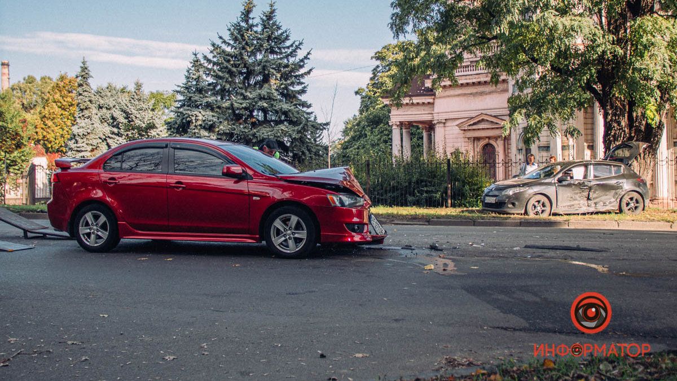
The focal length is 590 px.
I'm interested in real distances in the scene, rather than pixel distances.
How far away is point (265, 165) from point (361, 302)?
3584mm

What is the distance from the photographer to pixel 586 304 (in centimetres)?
543

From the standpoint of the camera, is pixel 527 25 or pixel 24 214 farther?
pixel 24 214

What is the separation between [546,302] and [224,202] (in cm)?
445

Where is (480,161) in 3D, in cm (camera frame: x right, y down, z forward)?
(536, -111, 2222)

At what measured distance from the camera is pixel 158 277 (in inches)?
264

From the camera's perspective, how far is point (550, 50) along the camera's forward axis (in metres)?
16.2

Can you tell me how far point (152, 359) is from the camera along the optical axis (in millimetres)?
3932

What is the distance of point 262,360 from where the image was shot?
12.8 feet

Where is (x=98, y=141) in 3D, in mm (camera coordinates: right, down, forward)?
(-21299, -4305, 52156)

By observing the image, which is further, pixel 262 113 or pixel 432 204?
pixel 262 113

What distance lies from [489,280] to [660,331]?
2.10 metres

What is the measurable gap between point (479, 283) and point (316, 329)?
236cm

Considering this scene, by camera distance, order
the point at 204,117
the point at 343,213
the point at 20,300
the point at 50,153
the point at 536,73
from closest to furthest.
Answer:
the point at 20,300 → the point at 343,213 → the point at 536,73 → the point at 204,117 → the point at 50,153

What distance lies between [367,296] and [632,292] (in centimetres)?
264

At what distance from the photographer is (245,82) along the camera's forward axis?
38875 mm

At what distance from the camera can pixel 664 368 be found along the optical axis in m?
3.41

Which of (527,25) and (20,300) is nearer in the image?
(20,300)

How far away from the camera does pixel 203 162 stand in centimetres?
834

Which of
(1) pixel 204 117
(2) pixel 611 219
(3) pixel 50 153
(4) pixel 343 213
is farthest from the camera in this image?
(3) pixel 50 153

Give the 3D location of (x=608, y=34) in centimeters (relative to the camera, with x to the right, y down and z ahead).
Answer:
(758, -439, 1650)

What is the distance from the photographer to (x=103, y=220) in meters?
8.49

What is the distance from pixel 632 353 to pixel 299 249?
185 inches
